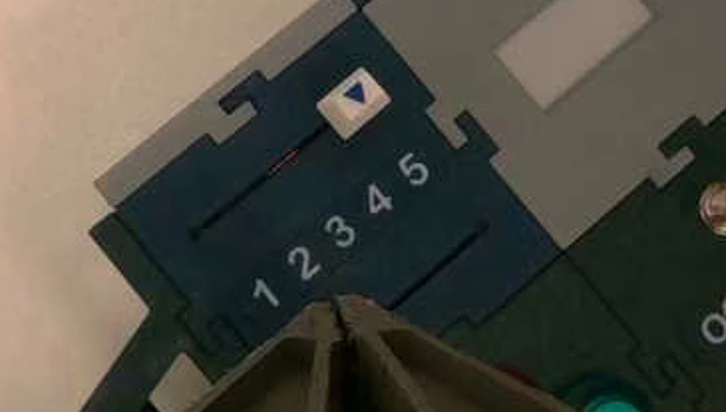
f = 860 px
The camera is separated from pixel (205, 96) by 264 millimetres.
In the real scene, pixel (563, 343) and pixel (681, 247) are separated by 49 millimetres, point to point.
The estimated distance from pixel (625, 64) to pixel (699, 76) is 24 millimetres.
